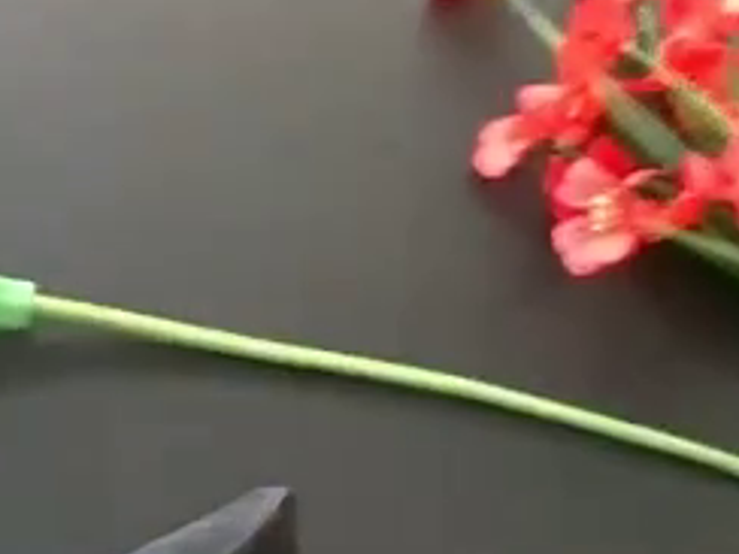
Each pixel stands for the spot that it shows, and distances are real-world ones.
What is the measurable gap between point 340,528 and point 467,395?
0.048 meters

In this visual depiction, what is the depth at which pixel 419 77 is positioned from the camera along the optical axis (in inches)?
11.47

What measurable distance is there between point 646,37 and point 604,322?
8.8cm

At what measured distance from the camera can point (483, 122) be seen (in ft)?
0.954

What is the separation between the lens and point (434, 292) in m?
0.257

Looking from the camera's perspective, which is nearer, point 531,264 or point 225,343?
point 225,343

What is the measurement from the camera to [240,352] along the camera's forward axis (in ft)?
0.755

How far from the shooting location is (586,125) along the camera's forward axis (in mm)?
276

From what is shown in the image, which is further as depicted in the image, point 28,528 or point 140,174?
point 140,174

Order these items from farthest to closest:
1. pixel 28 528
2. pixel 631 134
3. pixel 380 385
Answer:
pixel 631 134 → pixel 380 385 → pixel 28 528

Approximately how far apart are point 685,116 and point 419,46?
8.1cm

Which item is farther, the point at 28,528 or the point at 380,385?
the point at 380,385

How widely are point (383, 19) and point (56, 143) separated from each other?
0.104m

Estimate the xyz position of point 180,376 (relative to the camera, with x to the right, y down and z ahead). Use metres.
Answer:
(-0.041, 0.023, 0.225)

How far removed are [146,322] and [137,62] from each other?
0.075 metres

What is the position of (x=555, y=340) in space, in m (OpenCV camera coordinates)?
(0.051, 0.017, 0.261)

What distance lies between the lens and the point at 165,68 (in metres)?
0.265

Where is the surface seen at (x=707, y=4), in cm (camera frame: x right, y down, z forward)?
(10.3, -8.3, 29.7)

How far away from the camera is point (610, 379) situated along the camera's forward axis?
0.261 metres

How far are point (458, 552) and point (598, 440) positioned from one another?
5.2 cm

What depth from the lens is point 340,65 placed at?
0.284 metres

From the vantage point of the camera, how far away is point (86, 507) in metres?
0.205

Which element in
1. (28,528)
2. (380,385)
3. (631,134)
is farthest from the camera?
(631,134)
